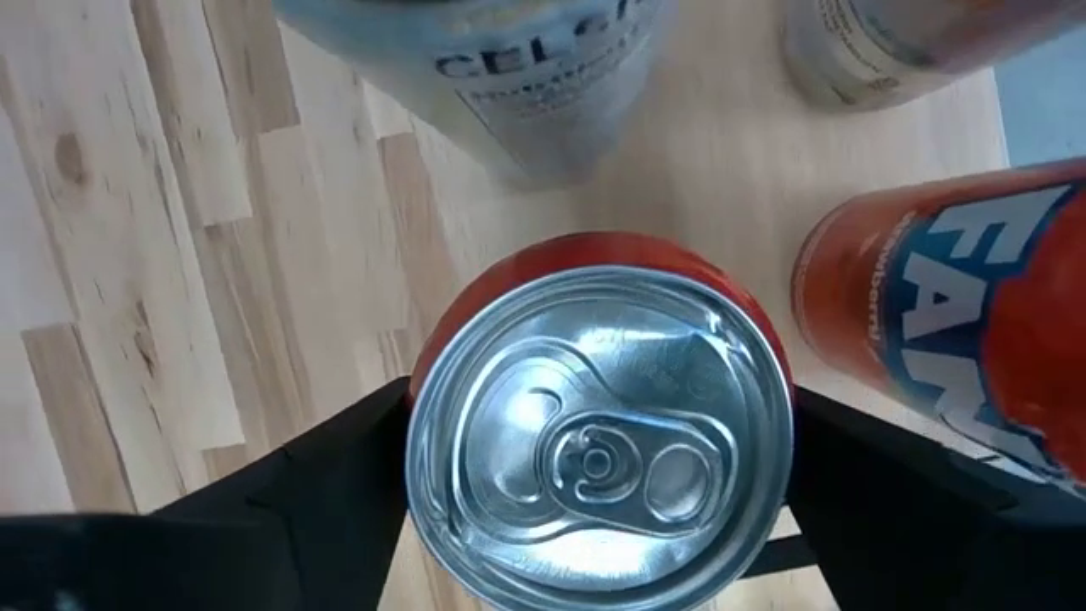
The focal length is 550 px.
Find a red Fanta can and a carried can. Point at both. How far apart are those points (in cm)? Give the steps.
Red Fanta can: at (940, 272), depth ≈ 11.1 cm
Carried can: at (601, 433), depth ≈ 8.0 cm
Offset in the image plane ≈ 7.6 cm
Depth offset = 11.1 - 8.0 = 3.1 cm
Straight-line distance = sqrt(offset in the image plane^2 + depth offset^2) = sqrt(7.6^2 + 3.1^2) = 8.2 cm
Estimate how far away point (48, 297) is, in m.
0.361
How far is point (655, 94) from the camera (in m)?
0.188
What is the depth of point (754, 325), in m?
0.082
